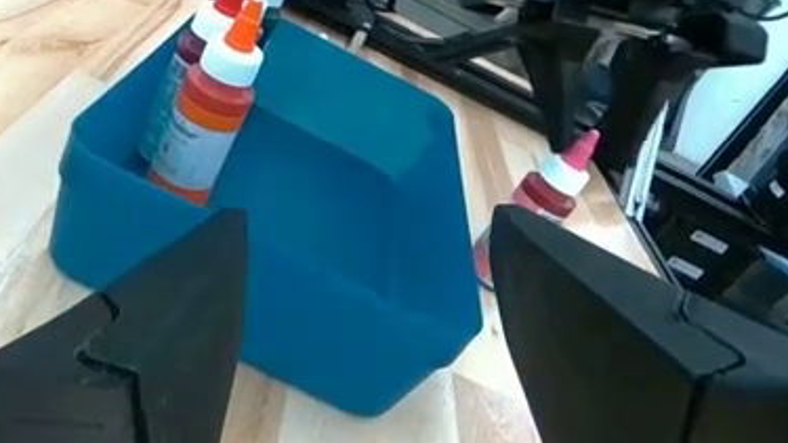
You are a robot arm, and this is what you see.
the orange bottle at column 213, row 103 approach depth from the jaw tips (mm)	208
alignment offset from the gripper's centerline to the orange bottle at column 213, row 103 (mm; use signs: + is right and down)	-58, 46
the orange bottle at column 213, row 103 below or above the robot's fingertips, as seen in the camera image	above
